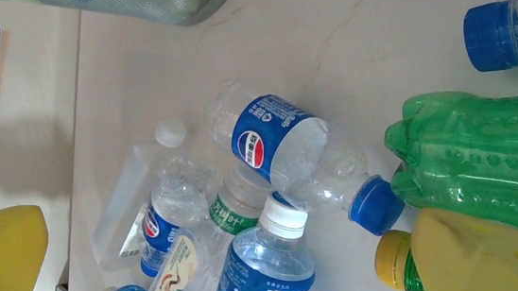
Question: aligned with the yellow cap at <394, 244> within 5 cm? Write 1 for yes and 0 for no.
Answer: 0

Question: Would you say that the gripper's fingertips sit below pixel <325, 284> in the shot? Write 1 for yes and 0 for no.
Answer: 0

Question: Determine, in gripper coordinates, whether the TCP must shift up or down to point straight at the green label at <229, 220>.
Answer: down

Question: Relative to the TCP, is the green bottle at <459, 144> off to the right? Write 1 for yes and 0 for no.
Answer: 1

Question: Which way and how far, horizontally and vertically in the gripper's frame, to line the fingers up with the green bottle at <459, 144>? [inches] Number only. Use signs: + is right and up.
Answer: (4.0, -0.8)

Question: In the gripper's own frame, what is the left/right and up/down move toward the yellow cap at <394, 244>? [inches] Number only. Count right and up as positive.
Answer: (3.4, -3.3)

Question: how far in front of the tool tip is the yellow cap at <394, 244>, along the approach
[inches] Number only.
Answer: 2.6

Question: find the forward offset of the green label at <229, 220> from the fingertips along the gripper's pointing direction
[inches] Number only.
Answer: 5.6

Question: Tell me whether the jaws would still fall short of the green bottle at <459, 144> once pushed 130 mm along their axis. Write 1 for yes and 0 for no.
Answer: 0

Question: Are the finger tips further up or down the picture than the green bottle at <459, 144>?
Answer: down

